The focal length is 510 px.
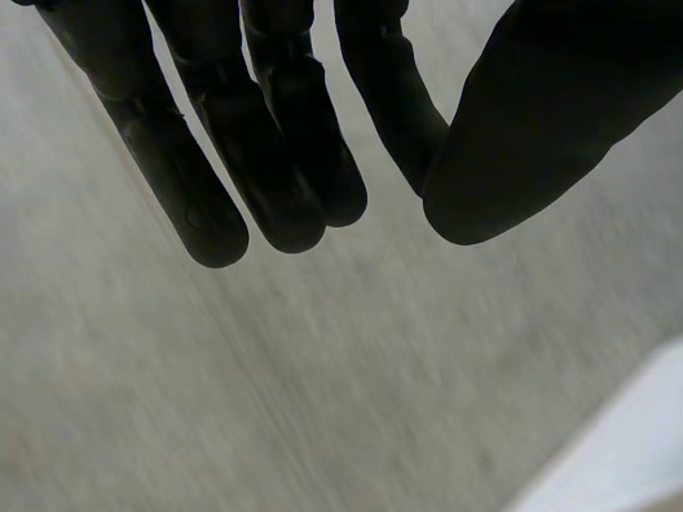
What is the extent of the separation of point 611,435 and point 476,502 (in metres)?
0.220

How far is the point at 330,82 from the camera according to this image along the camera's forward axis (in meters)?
0.805

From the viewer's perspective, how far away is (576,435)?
0.766 metres

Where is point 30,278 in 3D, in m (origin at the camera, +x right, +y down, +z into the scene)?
(-0.354, 0.026, 0.582)

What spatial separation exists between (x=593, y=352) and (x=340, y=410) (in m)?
0.450

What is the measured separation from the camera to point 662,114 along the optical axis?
1.074 metres

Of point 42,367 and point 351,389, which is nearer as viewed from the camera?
point 42,367

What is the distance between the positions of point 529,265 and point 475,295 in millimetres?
126

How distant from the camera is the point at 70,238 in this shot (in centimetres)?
60.8

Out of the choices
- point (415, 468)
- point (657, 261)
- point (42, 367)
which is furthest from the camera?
point (657, 261)

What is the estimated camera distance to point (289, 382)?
645mm

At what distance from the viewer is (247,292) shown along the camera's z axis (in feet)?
2.170

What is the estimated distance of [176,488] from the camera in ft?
1.863

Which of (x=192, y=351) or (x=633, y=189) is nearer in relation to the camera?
(x=192, y=351)

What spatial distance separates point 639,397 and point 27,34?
100.8 centimetres

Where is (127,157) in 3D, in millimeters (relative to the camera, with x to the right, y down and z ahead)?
(-277, -128, 662)

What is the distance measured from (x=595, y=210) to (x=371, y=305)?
1.631 ft

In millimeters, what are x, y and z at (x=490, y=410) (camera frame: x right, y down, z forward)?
(217, 224, 729)

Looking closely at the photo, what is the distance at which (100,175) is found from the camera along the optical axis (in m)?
0.643

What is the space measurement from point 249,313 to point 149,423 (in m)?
0.171

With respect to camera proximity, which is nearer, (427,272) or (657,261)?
(427,272)

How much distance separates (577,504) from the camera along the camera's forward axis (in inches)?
23.91

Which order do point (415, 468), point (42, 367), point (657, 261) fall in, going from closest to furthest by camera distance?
point (42, 367) → point (415, 468) → point (657, 261)
